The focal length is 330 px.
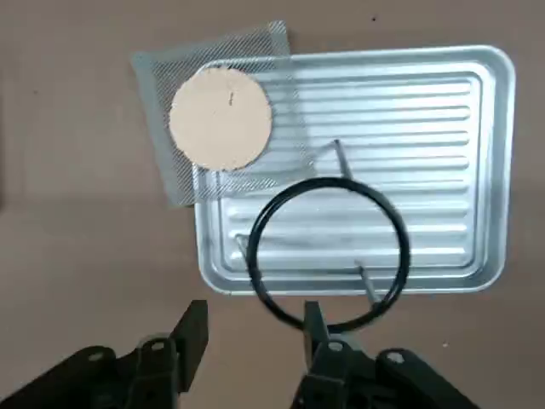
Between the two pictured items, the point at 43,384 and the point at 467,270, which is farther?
the point at 467,270

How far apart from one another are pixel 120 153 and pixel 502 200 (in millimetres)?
327

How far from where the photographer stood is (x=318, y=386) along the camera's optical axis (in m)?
0.080

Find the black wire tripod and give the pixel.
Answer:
[329, 183]

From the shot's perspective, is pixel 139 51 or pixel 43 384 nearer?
pixel 43 384

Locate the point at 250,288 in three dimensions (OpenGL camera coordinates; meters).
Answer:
(-0.021, -0.070, -0.293)

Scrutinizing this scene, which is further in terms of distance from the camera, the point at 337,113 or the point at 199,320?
the point at 337,113

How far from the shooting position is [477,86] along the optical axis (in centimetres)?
26.4

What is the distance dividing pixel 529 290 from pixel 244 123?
0.285 metres

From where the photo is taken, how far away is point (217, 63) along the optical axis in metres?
0.269

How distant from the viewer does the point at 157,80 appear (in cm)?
28.3

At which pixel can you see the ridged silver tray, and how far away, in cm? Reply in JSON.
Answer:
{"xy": [476, 170], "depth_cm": 27.3}

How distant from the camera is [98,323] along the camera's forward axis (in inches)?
12.48

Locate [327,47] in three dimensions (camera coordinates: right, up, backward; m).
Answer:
(0.044, 0.133, -0.271)

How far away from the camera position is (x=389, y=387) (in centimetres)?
9.4

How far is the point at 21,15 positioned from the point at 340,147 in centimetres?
29.6

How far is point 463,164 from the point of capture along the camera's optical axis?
27.3 cm

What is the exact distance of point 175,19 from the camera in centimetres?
27.5

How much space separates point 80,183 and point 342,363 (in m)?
0.291
